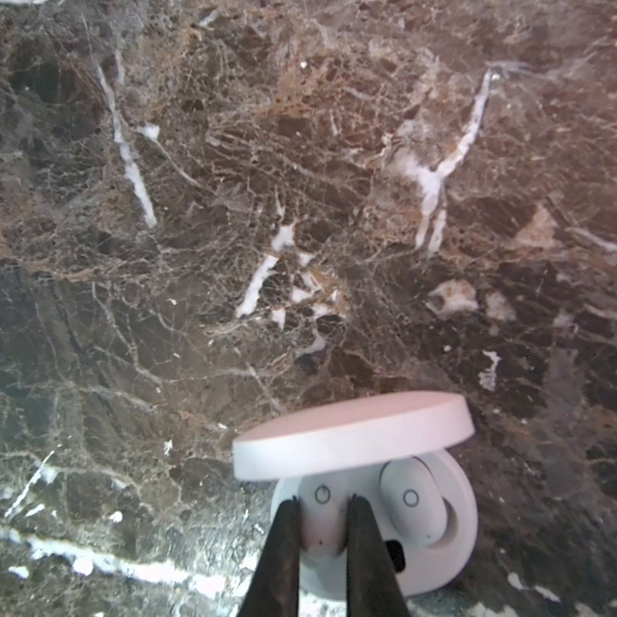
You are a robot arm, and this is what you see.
What lateral offset separates the white bud at [321, 494] from the gripper's fingertips, in meters?
=> Right: 0.002 m
How far is the open case at [459, 533] laterally from where the fingertips are, in meters?
=> Right: 0.039 m
